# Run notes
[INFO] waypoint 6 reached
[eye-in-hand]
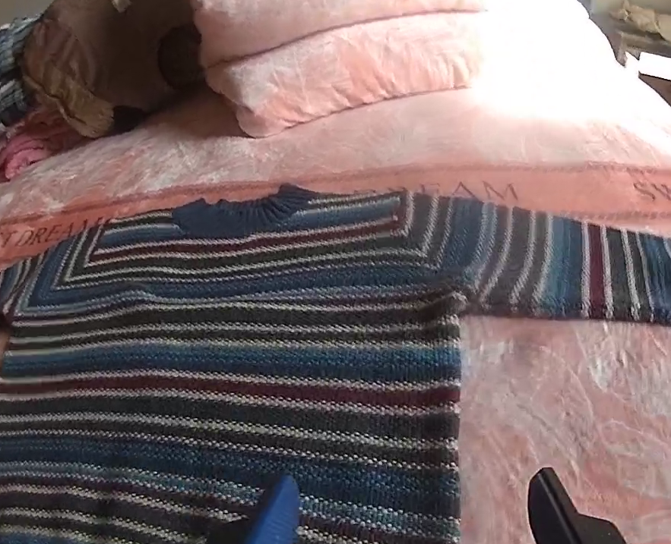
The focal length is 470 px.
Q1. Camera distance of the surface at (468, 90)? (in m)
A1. About 0.826 meters.

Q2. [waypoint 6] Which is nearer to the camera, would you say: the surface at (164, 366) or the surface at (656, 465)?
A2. The surface at (656, 465).

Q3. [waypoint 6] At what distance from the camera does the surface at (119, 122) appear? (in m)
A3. About 0.926 meters.

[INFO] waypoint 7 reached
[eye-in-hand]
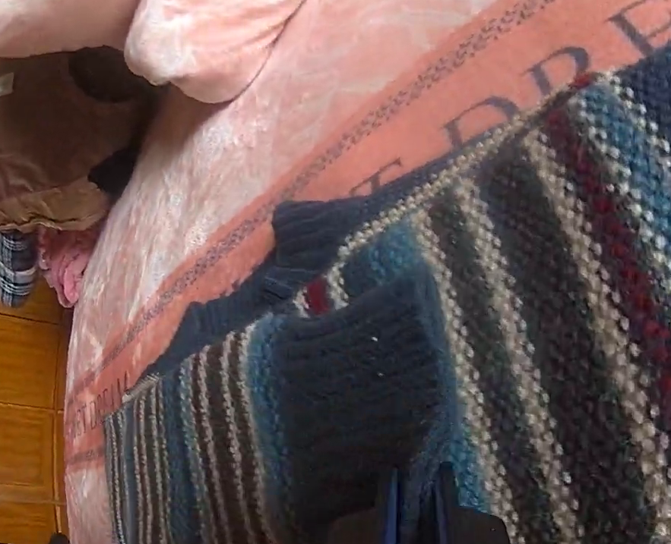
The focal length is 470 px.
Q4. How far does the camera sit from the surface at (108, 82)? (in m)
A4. About 0.608 meters.

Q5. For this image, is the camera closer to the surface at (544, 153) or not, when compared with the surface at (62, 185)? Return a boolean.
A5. True

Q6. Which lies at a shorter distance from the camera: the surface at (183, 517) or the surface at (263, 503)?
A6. The surface at (263, 503).

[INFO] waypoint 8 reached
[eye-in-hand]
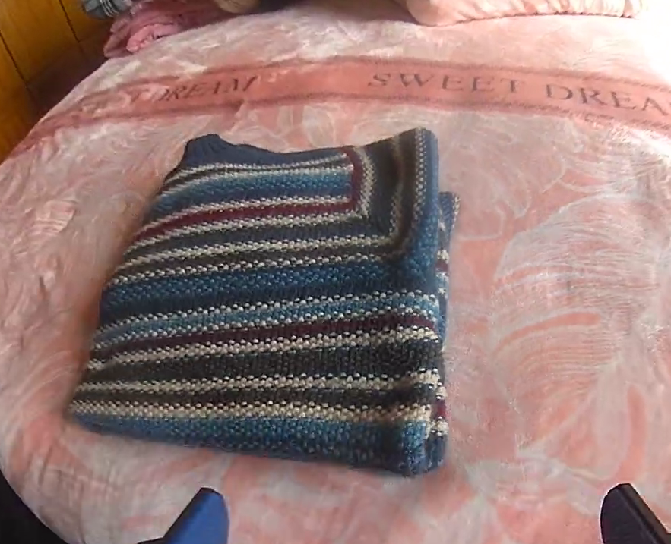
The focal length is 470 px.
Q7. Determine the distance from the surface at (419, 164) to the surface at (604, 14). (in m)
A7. About 0.705 meters.

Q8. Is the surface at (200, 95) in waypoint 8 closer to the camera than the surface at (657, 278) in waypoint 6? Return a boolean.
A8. False

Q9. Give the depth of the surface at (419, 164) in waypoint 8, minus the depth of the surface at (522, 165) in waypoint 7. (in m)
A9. 0.176 meters.

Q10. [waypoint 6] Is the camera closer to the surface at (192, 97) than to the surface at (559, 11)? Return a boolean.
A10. True

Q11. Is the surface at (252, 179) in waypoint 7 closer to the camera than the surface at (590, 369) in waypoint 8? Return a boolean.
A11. False

